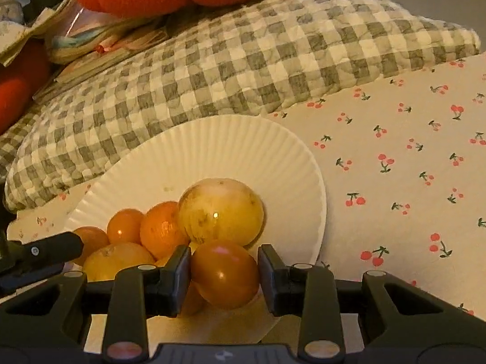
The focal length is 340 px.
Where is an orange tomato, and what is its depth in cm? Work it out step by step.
Location: (224, 272)
Edge pixels: (200, 293), (248, 253)
Apparent size = √((248 - 200)² + (293 - 253)²) = 62 px
Actual size ≈ 2.6 cm
Distance = focal length × actual size / apparent size = 340 × 2.6 / 62 = 14.3 cm
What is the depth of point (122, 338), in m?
0.060
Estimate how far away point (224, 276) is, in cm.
12.9
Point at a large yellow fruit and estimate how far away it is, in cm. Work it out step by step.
Location: (216, 207)
Edge pixels: (179, 209), (264, 214)
Apparent size = √((264 - 179)² + (214 - 209)²) = 85 px
Actual size ≈ 4.9 cm
Distance = focal length × actual size / apparent size = 340 × 4.9 / 85 = 19.6 cm
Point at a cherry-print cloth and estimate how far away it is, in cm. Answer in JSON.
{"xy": [454, 168], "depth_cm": 19.7}
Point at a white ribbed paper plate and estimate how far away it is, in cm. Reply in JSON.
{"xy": [256, 152], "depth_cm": 23.9}
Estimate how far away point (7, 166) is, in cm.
45.0
